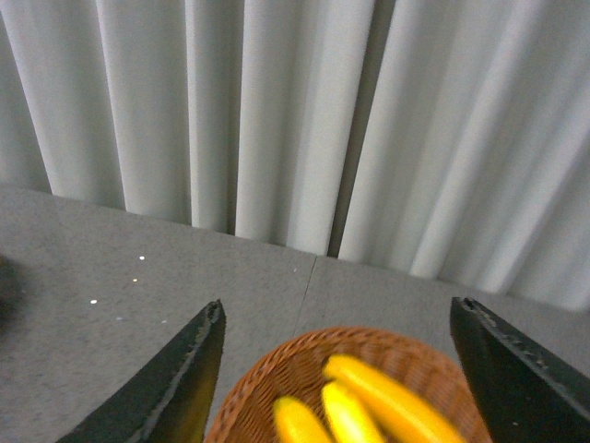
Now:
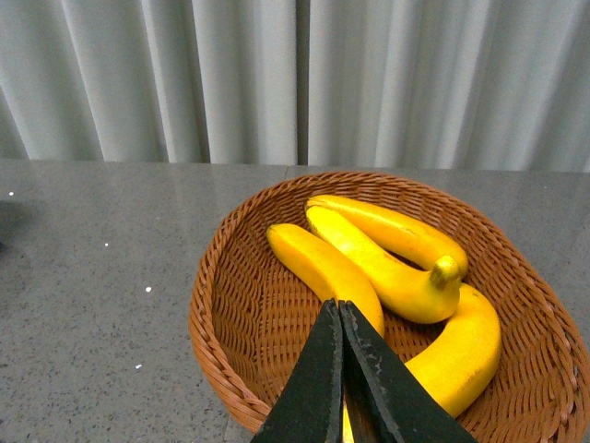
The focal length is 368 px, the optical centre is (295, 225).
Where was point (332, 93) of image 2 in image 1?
[379, 192]
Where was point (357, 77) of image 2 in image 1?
[410, 178]
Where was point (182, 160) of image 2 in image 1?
[205, 225]
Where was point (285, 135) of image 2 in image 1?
[319, 223]
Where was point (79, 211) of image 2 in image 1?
[84, 293]
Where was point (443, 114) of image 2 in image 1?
[500, 235]
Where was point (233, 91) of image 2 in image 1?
[271, 169]
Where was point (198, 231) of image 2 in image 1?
hidden
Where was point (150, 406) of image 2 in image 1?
out of view
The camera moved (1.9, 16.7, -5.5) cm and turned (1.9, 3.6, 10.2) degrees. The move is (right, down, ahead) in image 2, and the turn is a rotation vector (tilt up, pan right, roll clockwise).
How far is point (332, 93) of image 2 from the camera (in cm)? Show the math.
Match in image 1: (379, 192)
Lens distortion: small
With the camera's turn undone = (379, 192) rotated by (-1.9, -3.6, -10.2) degrees = (349, 192)
Disparity in y = 192 − 93 = 99 px
Pixels from centre = 192 − 225 = -33 px
Depth = (focal length × move down − pixels from centre × move ahead) / disparity = (368 × 16.7 − (-33) × (-5.5)) / 99 = (6145.6 − 181.5) / 99 = 5964.1 / 99 = 60.2 cm
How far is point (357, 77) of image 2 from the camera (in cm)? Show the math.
Match in image 1: (410, 178)
Lens distortion: small
With the camera's turn undone = (410, 178) rotated by (-1.9, -3.6, -10.2) degrees = (376, 174)
Disparity in y = 174 − 77 = 97 px
Pixels from centre = 174 − 225 = -51 px
Depth = (focal length × move down − pixels from centre × move ahead) / disparity = (368 × 16.7 − (-51) × (-5.5)) / 97 = (6145.6 − 280.5) / 97 = 5865.1 / 97 = 60.5 cm
